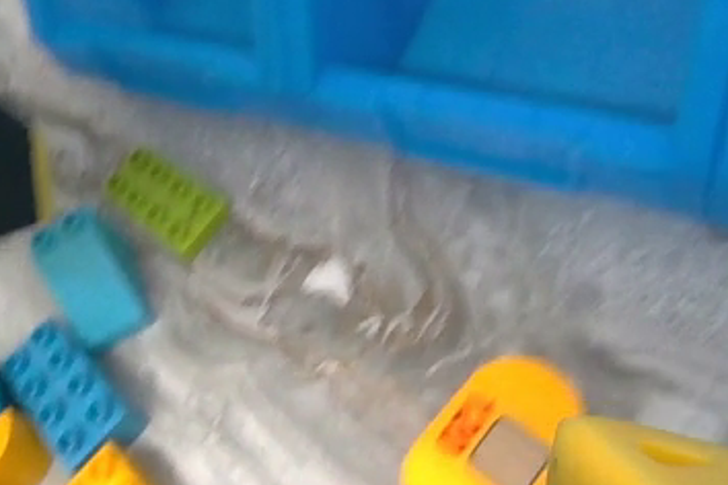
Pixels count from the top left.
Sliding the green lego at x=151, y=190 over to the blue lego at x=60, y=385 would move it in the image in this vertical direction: down.
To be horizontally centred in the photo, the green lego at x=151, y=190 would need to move right.
